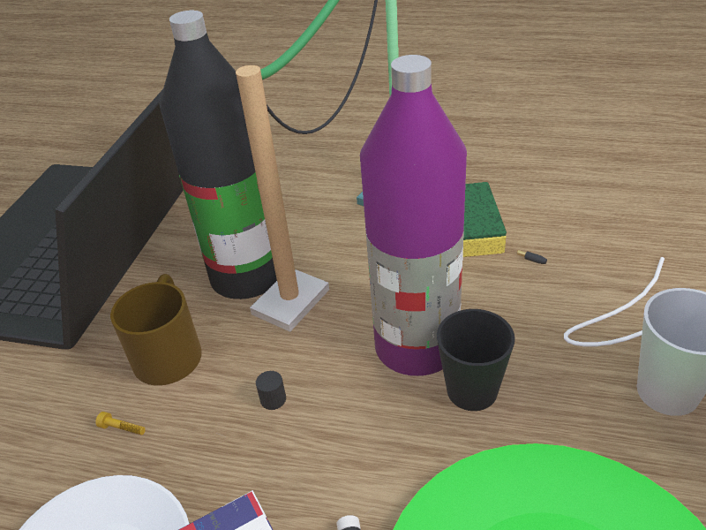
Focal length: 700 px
Prompt: Checking: how far is the cup at (x=668, y=364) from my camera right now? (Unit: millimetres) Reply in plain English.
Response: From where the picture was taken, the cup at (x=668, y=364) is about 593 millimeters away.

Prompt: What's the camera's distance to the mug at (x=162, y=344)? (Unit: millimetres) Reply in plain English.
Response: The distance from the camera to the mug at (x=162, y=344) is 678 millimeters.

Prompt: Estimate the camera's range to the bottle at (x=215, y=162). (Unit: millimetres) Reply in plain English.
Response: Along the camera's viewing axis, the bottle at (x=215, y=162) is 678 millimeters out.

Prompt: Distance from camera to point (x=201, y=495): does it exceed 1000 millimeters?
Response: no

Prompt: What distance separates the plug at (x=532, y=257) from the camera? (Unit: millimetres) Reply in plain English.
Response: Looking through the camera, the plug at (x=532, y=257) is about 804 millimeters away.

Prompt: What depth does the camera see point (x=568, y=465) at? (Unit: millimetres) Reply in plain English.
Response: The z-distance from the camera to point (x=568, y=465) is 593 millimeters.

